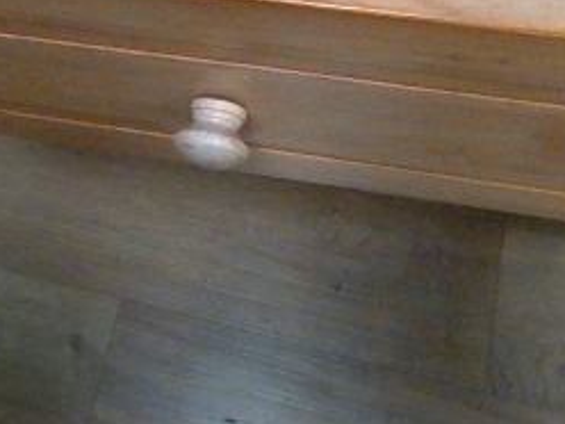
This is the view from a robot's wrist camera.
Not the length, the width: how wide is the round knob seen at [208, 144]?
0.019m
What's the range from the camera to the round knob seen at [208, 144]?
0.285m
